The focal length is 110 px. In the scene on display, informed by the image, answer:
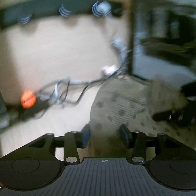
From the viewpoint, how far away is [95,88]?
0.454 metres

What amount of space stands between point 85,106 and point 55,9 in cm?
33.5

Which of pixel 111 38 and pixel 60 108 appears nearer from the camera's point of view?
pixel 60 108

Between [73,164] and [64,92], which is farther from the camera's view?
[64,92]

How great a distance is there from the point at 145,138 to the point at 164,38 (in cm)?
39.3

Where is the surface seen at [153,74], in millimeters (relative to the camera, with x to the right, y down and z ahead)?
(219, -94, 403)

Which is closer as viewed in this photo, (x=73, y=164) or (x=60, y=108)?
(x=73, y=164)

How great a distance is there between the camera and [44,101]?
13.57 inches

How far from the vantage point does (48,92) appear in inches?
15.31

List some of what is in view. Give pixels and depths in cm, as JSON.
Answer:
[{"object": "dark upright panel", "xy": [164, 45], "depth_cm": 32.9}, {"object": "light tabletop", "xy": [59, 60], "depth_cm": 36.4}]

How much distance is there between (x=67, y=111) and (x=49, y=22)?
0.299 m

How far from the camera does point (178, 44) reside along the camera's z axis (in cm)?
28.3

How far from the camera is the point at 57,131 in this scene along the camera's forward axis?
0.914ft

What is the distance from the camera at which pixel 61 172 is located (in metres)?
0.049

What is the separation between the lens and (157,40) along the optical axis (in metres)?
0.342

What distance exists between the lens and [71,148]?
0.074m

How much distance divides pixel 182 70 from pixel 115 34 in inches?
12.54

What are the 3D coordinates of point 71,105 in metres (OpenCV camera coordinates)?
(-0.090, 0.023, 0.371)
